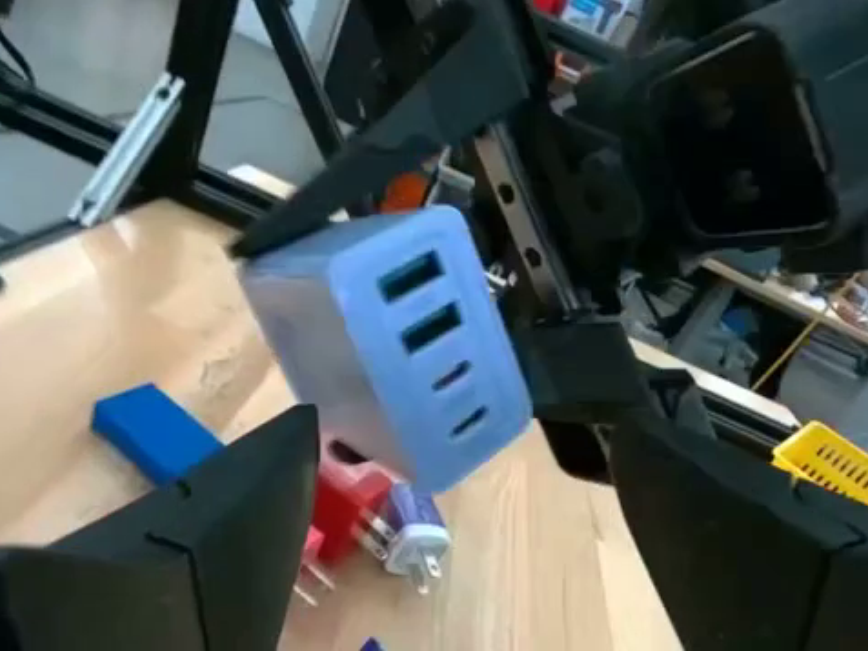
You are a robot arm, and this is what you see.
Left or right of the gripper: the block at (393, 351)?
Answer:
Left.
